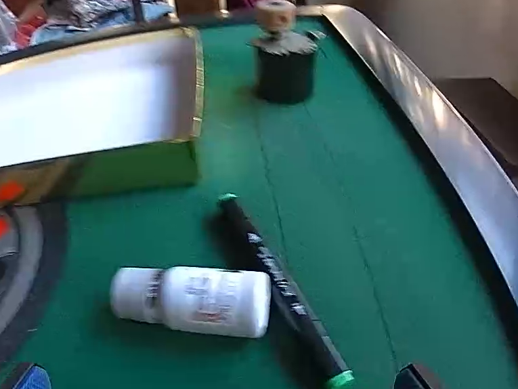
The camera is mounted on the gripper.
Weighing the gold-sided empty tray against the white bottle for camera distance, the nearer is the white bottle.
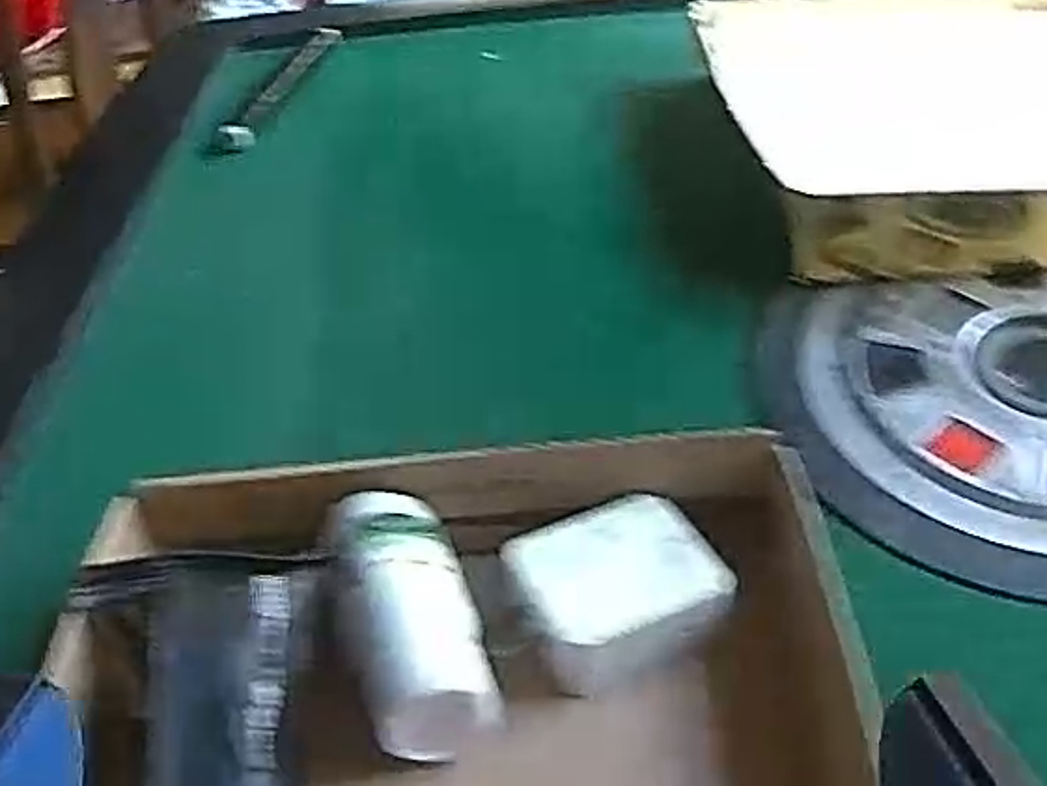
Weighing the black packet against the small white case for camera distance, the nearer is the black packet.
